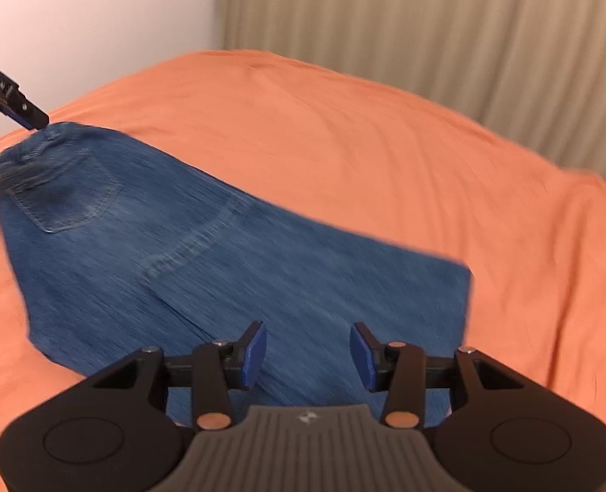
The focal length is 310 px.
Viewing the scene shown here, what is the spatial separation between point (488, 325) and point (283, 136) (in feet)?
1.325

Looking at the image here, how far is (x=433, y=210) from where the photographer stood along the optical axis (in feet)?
1.328

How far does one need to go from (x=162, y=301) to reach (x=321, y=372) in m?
0.147

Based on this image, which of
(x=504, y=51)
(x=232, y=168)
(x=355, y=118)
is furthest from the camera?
(x=504, y=51)

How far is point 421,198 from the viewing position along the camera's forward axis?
420mm

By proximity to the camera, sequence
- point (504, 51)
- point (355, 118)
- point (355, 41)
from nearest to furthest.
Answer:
point (355, 118)
point (504, 51)
point (355, 41)

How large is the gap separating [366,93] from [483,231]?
0.453 m

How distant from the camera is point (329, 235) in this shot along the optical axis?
1.113 feet

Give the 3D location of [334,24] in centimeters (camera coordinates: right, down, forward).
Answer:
(13.2, -94.5, 109.5)

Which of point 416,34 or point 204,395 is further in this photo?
point 416,34

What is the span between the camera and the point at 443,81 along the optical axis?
3.534ft

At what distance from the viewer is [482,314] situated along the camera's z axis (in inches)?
11.30

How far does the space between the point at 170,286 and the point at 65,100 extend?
3.597ft

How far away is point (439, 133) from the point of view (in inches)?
23.32

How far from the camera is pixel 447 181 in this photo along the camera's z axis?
0.466m

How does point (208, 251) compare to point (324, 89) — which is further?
point (324, 89)

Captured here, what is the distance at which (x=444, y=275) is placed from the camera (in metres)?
0.316

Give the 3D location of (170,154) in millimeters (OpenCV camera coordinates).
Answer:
(-194, -135, 420)

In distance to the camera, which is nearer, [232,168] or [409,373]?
[409,373]

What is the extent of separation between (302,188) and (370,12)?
1105mm

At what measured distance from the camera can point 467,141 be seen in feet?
1.949

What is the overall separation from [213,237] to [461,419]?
29.8 cm

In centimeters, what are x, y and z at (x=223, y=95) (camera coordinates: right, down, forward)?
(-16.4, -31.2, 58.3)
